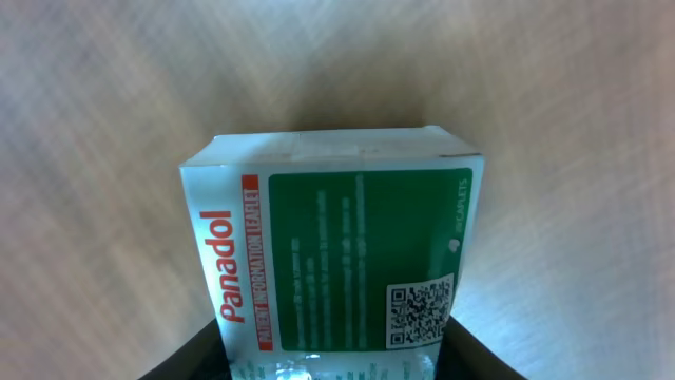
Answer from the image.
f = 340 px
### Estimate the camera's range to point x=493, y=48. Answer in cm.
8 centimetres

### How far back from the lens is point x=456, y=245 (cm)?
6 centimetres

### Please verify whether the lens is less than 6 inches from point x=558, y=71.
Yes

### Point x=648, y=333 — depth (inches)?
4 inches

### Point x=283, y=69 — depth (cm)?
8 centimetres

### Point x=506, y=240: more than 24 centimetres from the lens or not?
No

